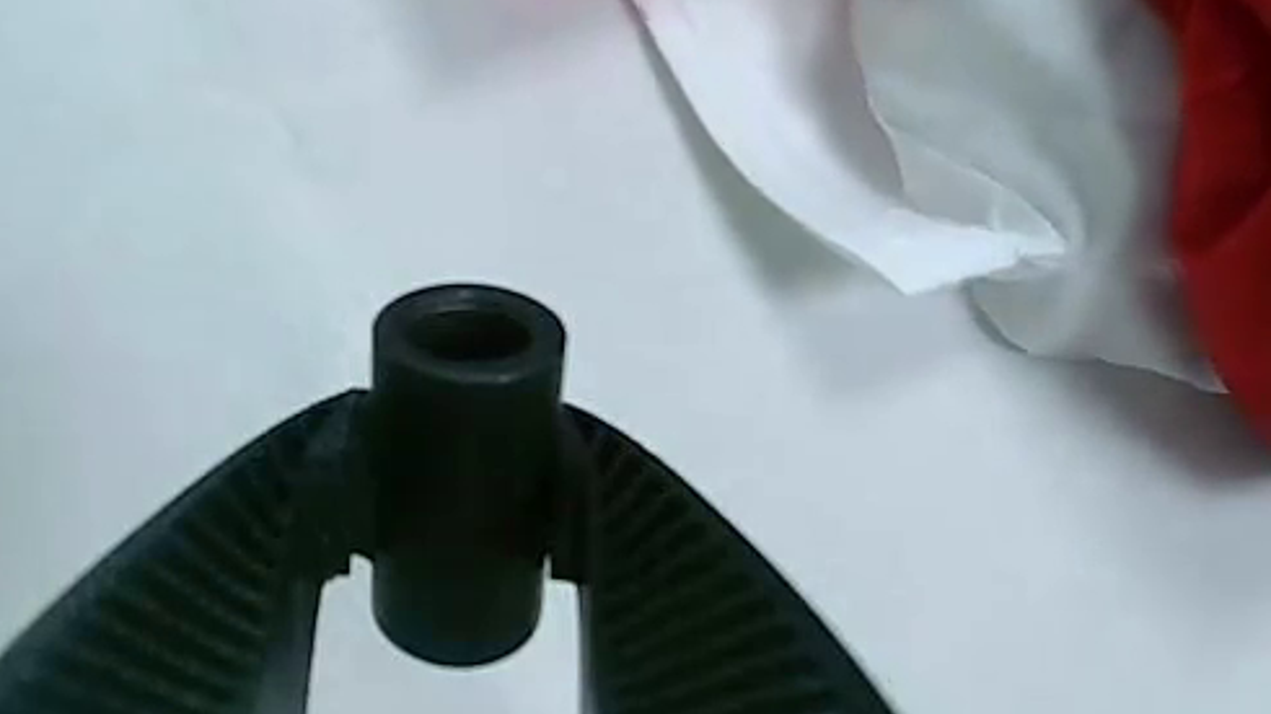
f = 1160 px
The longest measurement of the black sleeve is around 4.6 cm.
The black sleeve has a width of 2.1 cm.
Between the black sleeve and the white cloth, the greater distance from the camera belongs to the white cloth.
